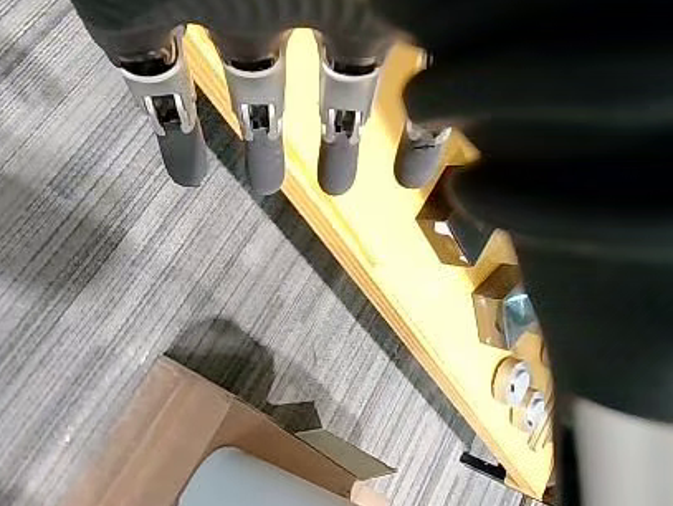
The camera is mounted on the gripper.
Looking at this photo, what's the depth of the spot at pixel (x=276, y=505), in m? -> Around 0.422 metres.
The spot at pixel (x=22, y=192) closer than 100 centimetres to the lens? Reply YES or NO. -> YES
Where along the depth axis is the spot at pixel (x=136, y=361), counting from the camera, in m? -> About 0.622 metres from the camera.
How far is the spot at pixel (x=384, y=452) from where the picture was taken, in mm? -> Looks like 1080 millimetres.
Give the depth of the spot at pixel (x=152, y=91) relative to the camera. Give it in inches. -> 4.9 inches or so.
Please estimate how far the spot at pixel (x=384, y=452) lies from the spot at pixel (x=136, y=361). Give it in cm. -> Roughly 65.3 centimetres in a straight line.
